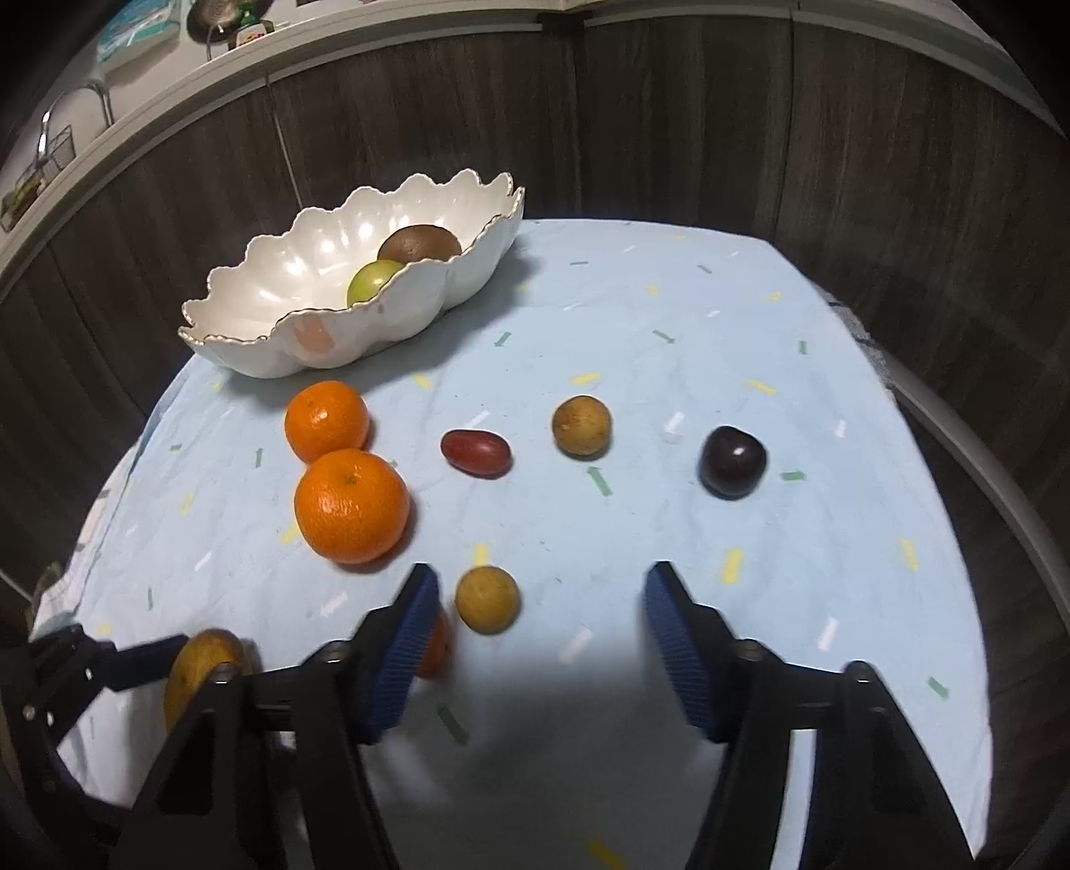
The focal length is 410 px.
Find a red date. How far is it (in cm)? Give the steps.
Pixel: (481, 454)
Endpoints: (474, 475), (478, 430)
Span in pixels = sqrt((478 - 474)^2 + (475 - 430)^2) = 45 px
Real span ≈ 1.9 cm
Depth = focal length * real span / span in pixels = 410 * 1.9 / 45 = 17.3 cm
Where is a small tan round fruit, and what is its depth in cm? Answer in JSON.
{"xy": [488, 596], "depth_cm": 13.0}
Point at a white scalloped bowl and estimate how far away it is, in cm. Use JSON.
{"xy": [251, 300], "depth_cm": 28.5}
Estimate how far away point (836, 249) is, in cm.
28.4
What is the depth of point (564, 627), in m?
0.135
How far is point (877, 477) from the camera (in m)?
0.153
